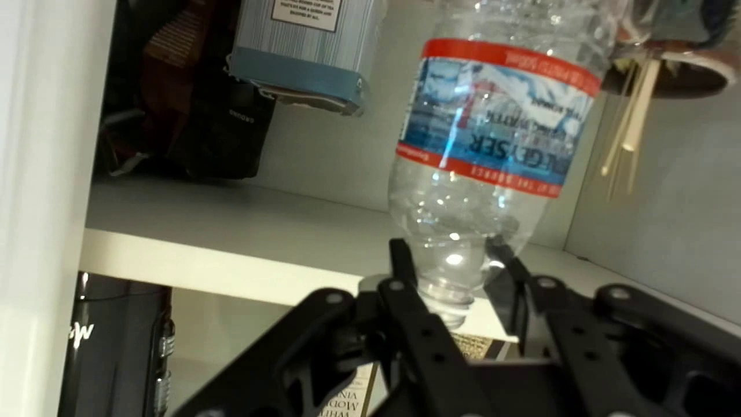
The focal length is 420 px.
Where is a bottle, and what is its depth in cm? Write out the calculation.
Pixel: (516, 62)
Opposite edges: (405, 123), (565, 174)
Apparent size = √((565 − 405)² + (174 − 123)²) = 168 px
Actual size ≈ 5.5 cm
Depth = focal length × actual size / apparent size = 420 × 5.5 / 168 = 13.8 cm
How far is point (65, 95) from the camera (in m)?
0.126
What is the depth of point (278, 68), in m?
0.256
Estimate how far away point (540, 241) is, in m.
0.457
